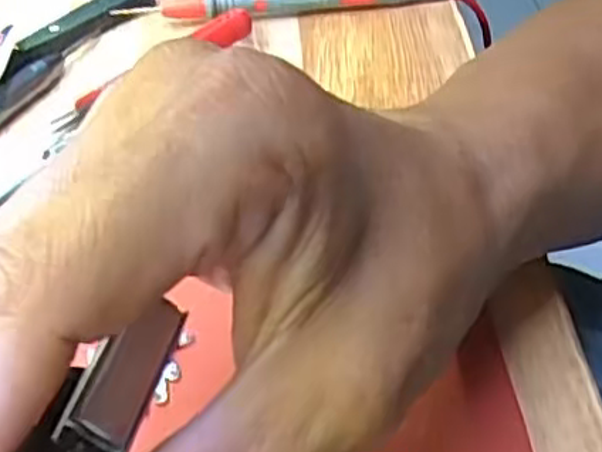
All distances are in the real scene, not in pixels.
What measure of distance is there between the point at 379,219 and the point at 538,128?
0.284ft

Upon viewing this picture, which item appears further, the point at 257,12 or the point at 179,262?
the point at 257,12

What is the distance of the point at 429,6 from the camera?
389 millimetres

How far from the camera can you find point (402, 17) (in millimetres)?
383

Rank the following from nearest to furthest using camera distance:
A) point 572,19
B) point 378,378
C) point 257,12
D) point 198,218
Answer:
point 198,218
point 378,378
point 572,19
point 257,12

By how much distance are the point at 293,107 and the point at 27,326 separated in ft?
0.160

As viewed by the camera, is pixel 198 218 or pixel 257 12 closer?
pixel 198 218

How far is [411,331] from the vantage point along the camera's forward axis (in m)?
0.154

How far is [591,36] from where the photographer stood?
0.287 metres

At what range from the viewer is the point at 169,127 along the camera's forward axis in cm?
12.6

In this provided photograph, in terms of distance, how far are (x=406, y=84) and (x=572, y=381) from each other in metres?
0.144

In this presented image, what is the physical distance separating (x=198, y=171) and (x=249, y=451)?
0.046 m

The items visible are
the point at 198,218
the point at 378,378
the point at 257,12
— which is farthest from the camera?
the point at 257,12

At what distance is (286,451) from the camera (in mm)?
142

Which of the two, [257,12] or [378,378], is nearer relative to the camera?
[378,378]

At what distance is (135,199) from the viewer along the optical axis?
0.395 feet

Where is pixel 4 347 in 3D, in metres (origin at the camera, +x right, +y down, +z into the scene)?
(-0.038, 0.015, 0.113)

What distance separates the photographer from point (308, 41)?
14.79 inches

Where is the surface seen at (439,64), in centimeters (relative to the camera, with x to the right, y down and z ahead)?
(5.7, -6.7, 36.2)

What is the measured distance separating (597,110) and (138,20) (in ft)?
0.671

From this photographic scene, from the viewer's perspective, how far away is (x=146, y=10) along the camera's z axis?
372 mm

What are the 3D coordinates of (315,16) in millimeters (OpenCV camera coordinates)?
(7, -93, 383)
